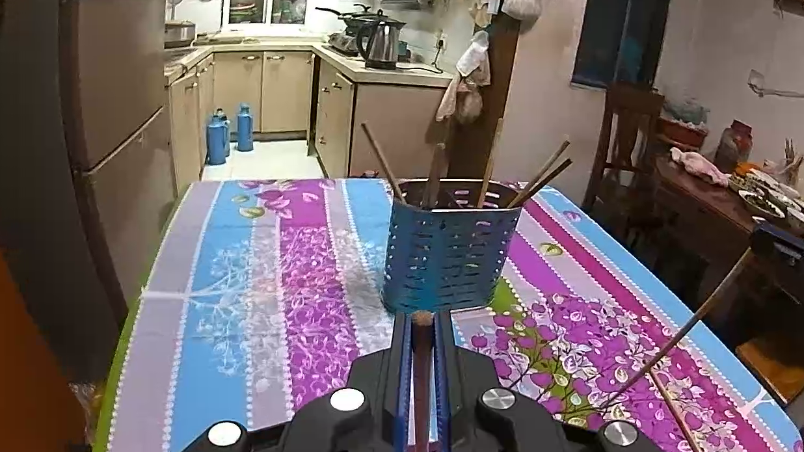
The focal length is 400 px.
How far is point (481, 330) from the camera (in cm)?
45.8
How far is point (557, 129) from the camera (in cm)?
184.9
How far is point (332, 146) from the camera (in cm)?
223.1
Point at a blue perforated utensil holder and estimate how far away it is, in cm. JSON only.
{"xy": [444, 259], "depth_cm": 43.5}
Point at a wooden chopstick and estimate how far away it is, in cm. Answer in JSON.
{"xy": [484, 188], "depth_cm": 47.2}
